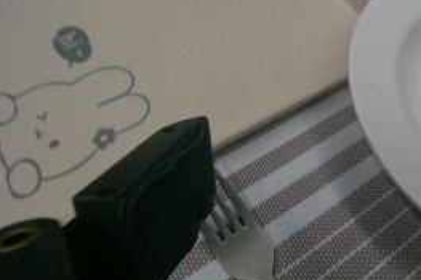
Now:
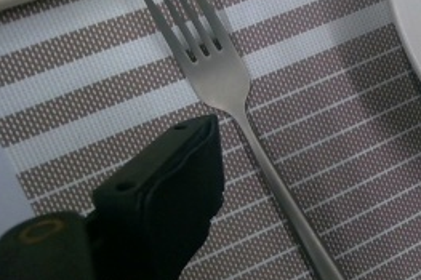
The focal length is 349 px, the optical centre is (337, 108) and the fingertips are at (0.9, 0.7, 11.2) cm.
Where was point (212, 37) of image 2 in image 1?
[236, 216]
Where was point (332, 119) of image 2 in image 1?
[353, 267]
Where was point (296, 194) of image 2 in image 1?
out of view
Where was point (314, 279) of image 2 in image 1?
out of view
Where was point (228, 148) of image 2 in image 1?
out of view
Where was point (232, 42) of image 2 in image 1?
[253, 216]
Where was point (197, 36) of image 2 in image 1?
[225, 217]
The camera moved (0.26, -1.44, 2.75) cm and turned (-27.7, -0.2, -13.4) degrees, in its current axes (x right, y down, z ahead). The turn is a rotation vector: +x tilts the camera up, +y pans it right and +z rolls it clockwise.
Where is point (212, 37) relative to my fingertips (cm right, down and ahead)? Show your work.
Same point in image 1: (236, 216)
Lens distortion: small
With the camera's turn undone = (236, 216) rotated by (27.7, 0.2, 13.4) degrees = (237, 19)
Disparity in x = 237 - 212 = 25 px
Pixels from centre = 237 - 337 = -100 px
Depth = (focal length · move right - pixels from centre · move ahead) / disparity = (349 · 0.26 - (-100) · 2.75) / 25 = (90.74 - (-275)) / 25 = 365.74 / 25 = 14.6 cm
Right of the camera = (x - centre x) · depth / focal length = (212 - 337) · 14.6 / 349 = -5.2 cm
Down from the camera = (y - centre y) · depth / focal length = (37 - 108) · 14.6 / 349 = -3.0 cm
From the fingertips = (right, down, depth) - fingertips = (-5.2, -3.0, 14.6) - (0.9, 0.7, 11.2) = (-6.1, -3.7, 3.4) cm
Between the fingers? no
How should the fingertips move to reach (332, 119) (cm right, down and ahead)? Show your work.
Same point in image 1: (353, 267)
Lens distortion: small
With the camera's turn undone = (353, 267) rotated by (27.7, 0.2, 13.4) degrees = (338, 89)
Disparity in y = 89 - 119 = -30 px
Pixels from centre = 89 - 108 = -19 px
Depth = (focal length · move down - pixels from centre · move ahead) / disparity = (349 · (-1.44) - (-19) · 2.75) / (-30) = (-502.56 - (-52.25)) / (-30) = -450.31 / (-30) = 15.0 cm
Right of the camera = (x - centre x) · depth / focal length = (332 - 337) · 15.0 / 349 = -0.2 cm
Down from the camera = (y - centre y) · depth / focal length = (119 - 108) · 15.0 / 349 = 0.5 cm
From the fingertips = (right, down, depth) - fingertips = (-0.2, 0.5, 15.0) - (0.9, 0.7, 11.2) = (-1.1, -0.2, 3.8) cm
Between the fingers? no
